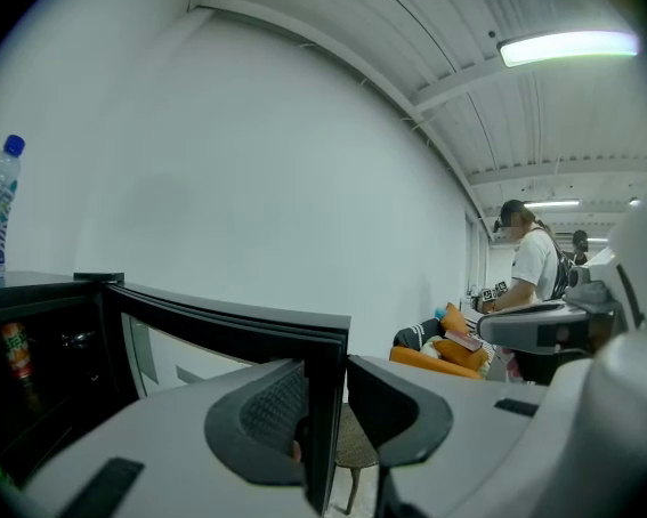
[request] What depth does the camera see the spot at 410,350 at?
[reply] About 108 centimeters from the camera.
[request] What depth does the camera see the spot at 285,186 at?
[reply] About 75 centimeters from the camera.
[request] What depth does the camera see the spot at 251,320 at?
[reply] About 11 centimeters from the camera.
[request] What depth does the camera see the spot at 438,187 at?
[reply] About 174 centimeters from the camera.
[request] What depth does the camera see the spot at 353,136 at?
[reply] About 99 centimeters from the camera.
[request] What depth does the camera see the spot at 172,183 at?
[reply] About 49 centimeters from the camera.
